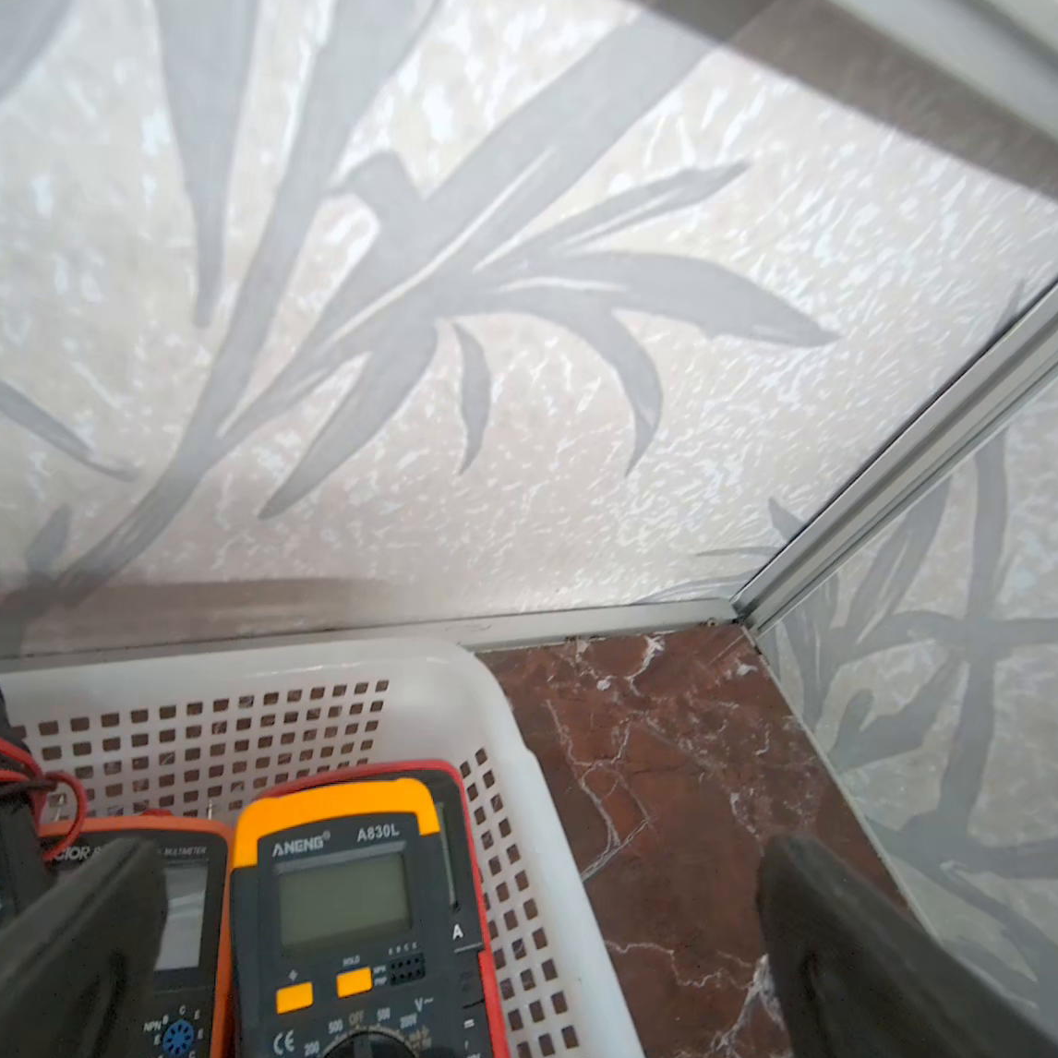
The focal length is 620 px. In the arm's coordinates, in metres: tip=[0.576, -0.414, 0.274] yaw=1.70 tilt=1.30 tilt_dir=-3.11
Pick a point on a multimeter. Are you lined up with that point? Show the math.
Multimeter: at (362, 953)
Where the gripper would land if lowered straight down: (311, 1025)
Error right in the picture ~ 0.012 m
Error up in the picture ~ 0.018 m
Picture right, in the arm's axes = (cos(yaw), sin(yaw)) = (cos(1.70), sin(1.70)) = (-0.129, 0.992)
Picture up, in the arm's axes = (-sin(yaw), cos(yaw)) = (-0.992, -0.129)
Move = error right * picture right + error up * picture up = 0.012 * (-0.129, 0.992) + 0.018 * (-0.992, -0.129) = (-0.019, 0.010) m
Goal = tip + move = (0.576, -0.414) + (-0.019, 0.010) = (0.557, -0.404) m
Distance to move = sqrt((-0.019)**2 + 0.010**2) = 0.021 m
Lined up (within 0.02 m)? 0.021 >= 0.02, so no
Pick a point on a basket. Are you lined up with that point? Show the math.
Basket: at (177, 734)
Where the gripper would land if lowered straight down: (311, 1025)
Error right in the picture ~ -0.065 m
Error up in the picture ~ 0.100 m
Picture right, in the arm's axes = (cos(yaw), sin(yaw)) = (cos(1.70), sin(1.70)) = (-0.129, 0.992)
Picture up, in the arm's axes = (-sin(yaw), cos(yaw)) = (-0.992, -0.129)
Move = error right * picture right + error up * picture up = -0.065 * (-0.129, 0.992) + 0.100 * (-0.992, -0.129) = (-0.091, -0.077) m
Goal = tip + move = (0.576, -0.414) + (-0.091, -0.077) = (0.485, -0.491) m
Distance to move = sqrt((-0.091)**2 + (-0.077)**2) = 0.119 m
Lined up (within 0.02 m)? 0.119 >= 0.02, so no
